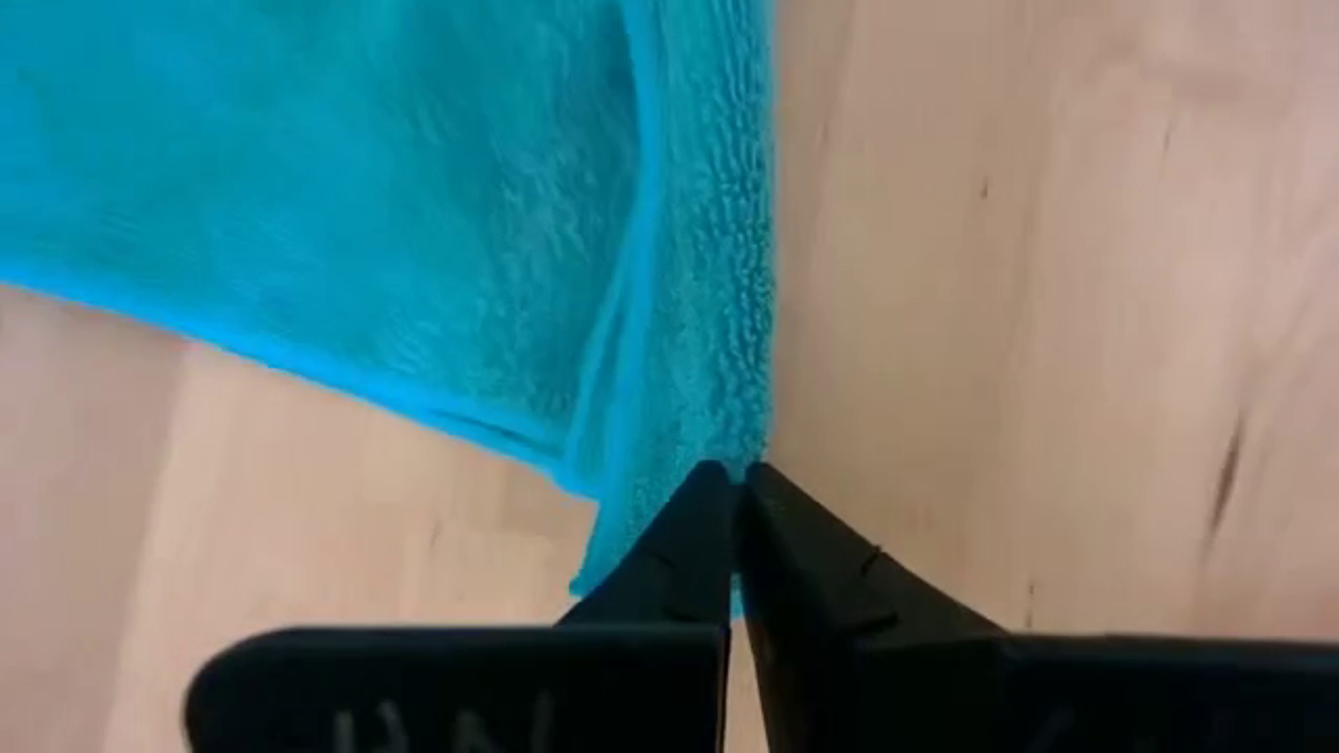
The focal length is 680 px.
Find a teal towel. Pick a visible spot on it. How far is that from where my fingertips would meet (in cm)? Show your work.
Where the fingertips would meet: pixel (738, 501), depth ≈ 11.0 cm
Teal towel: pixel (421, 195), depth ≈ 15.4 cm
Ahead = object depth - fingertip depth = 15.4 - 11.0 = 4.4 cm
Right of the fingertips ≈ -6.8 cm
Down from the fingertips ≈ -6.2 cm
Total distance = √(ahead² + right² + down²) = √(4.4² + (-6.8)² + (-6.2)²) = 10.2 cm
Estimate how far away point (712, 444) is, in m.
0.142
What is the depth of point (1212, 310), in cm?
14.7
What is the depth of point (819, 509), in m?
0.088
